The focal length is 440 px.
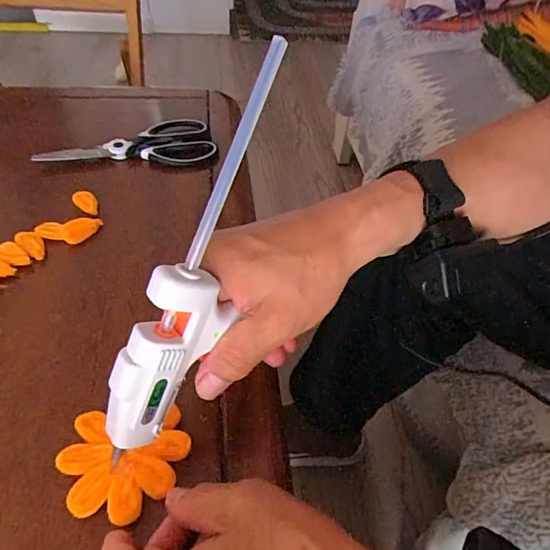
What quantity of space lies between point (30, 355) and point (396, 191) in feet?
0.99

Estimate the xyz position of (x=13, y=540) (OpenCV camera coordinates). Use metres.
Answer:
(-0.154, 0.156, 0.259)

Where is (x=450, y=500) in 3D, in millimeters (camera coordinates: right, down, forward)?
(207, 266, 514)

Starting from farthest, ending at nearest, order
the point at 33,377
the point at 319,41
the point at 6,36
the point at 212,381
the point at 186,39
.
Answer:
the point at 319,41, the point at 186,39, the point at 6,36, the point at 33,377, the point at 212,381

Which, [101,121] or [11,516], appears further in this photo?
[101,121]

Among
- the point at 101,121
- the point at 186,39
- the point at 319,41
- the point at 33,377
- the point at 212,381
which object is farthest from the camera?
the point at 319,41

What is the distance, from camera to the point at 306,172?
120.3cm

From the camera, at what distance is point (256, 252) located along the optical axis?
25.1 cm

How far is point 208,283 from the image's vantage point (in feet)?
0.77

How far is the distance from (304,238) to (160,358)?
105 mm

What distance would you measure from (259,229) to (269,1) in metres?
1.52

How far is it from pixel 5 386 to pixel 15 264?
0.12 meters

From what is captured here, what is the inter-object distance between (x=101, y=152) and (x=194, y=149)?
103 mm

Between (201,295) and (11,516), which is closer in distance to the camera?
(201,295)

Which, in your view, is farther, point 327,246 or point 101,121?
point 101,121

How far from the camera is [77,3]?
74.7 cm

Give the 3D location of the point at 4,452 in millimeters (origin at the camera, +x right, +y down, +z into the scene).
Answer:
(-180, 118, 293)

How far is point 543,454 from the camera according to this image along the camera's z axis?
430 millimetres

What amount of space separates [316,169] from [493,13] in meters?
0.55

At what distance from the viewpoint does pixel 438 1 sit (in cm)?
77.1

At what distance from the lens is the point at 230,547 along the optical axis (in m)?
0.19

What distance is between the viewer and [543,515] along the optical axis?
42.1cm

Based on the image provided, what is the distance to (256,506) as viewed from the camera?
0.21 metres
